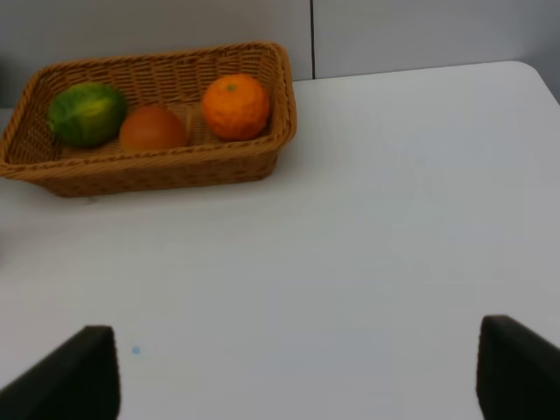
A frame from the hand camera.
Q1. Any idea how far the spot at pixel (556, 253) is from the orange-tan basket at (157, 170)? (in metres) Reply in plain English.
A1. Measured in 3D, the distance from the spot at pixel (556, 253) to the orange-tan basket at (157, 170) is 0.379 metres.

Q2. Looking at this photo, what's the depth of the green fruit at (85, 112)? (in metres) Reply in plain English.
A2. Relative to the camera, the green fruit at (85, 112) sits at a depth of 0.569 metres.

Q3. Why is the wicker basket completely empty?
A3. The basket isn't empty; it has round, fruit-like items in it.

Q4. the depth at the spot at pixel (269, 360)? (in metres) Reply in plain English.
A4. The depth of the spot at pixel (269, 360) is 0.420 metres.

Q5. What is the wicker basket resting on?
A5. It is resting on a flat, smooth tabletop.

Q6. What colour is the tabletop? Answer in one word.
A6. White

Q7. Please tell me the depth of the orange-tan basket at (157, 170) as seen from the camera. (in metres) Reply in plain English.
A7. As far as I can tell, the orange-tan basket at (157, 170) is 0.529 metres from the camera.

